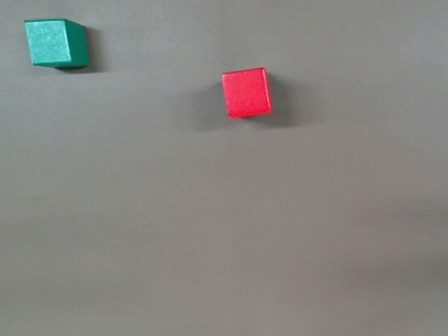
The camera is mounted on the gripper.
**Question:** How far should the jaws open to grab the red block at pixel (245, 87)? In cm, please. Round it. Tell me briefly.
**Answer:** The red block at pixel (245, 87): about 5cm.

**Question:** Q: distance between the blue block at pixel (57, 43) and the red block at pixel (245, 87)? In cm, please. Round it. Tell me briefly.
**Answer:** It comes to 23cm.

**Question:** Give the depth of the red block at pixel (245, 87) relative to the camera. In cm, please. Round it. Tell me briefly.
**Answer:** The red block at pixel (245, 87) sits about 48cm away.

